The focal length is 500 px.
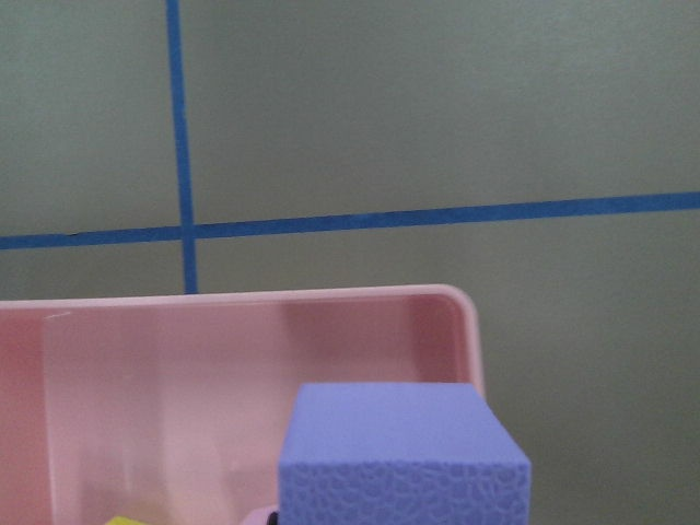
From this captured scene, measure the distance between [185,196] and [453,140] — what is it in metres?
0.184

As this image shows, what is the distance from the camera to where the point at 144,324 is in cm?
35.2

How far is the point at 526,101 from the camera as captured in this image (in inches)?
11.90

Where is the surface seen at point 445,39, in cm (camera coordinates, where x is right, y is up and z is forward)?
(5.9, 13.7, 31.3)

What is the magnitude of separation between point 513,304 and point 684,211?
107 millimetres

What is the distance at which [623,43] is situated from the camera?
29.1cm

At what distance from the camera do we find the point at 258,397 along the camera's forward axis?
33.3cm

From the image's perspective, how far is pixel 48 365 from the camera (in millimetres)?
368

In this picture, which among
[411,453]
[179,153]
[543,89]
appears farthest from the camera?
[179,153]

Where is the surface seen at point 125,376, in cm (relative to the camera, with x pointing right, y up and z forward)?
(-15.8, -8.2, 35.4)

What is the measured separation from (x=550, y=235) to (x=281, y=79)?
7.83 inches

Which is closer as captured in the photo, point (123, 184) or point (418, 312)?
point (418, 312)

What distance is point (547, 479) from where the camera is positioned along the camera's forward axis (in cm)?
29.8

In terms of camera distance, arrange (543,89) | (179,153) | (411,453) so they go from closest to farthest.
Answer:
1. (411,453)
2. (543,89)
3. (179,153)

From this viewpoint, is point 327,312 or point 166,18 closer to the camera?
point 327,312

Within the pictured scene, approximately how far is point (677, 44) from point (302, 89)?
8.77 inches

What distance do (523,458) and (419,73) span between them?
0.257m

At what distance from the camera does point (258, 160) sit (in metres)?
0.339

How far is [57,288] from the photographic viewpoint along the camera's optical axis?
370 mm

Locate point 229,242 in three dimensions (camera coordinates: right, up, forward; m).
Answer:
(-0.082, 0.013, 0.343)

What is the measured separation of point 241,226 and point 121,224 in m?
0.091

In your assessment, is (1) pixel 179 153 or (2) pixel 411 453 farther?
(1) pixel 179 153

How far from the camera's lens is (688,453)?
0.283 meters
